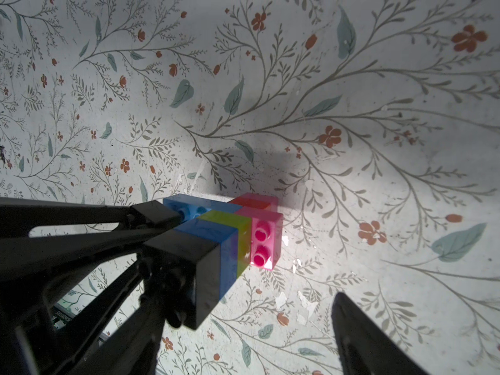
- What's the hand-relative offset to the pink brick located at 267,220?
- Right: 0.009 m, up: 0.008 m, forward: 0.048 m
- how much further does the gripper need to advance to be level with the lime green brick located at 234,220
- Roughly 0.042 m
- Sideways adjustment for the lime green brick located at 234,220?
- Left: 0.012 m
